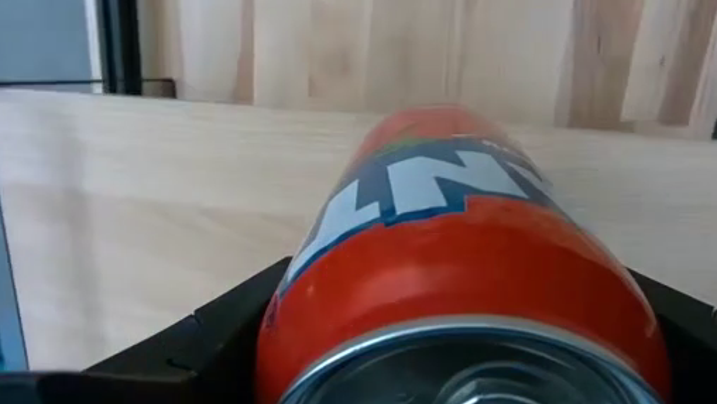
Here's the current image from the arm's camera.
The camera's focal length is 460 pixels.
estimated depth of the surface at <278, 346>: 63 millimeters.
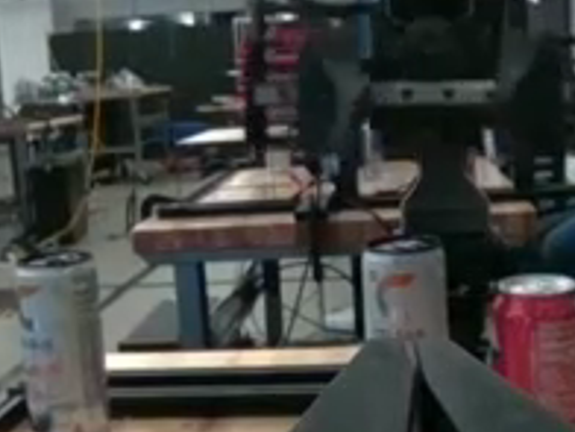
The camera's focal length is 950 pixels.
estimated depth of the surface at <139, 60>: 5387 millimeters.
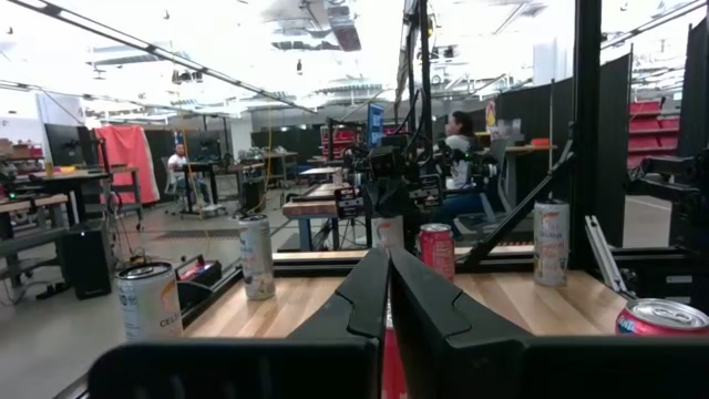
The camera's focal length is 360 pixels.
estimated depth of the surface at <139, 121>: 5245 millimeters.
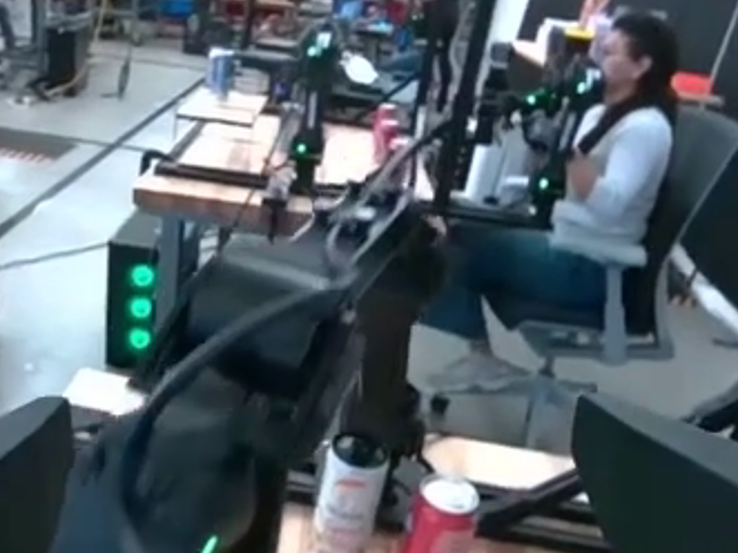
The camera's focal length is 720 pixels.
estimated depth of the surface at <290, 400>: 286 millimeters.
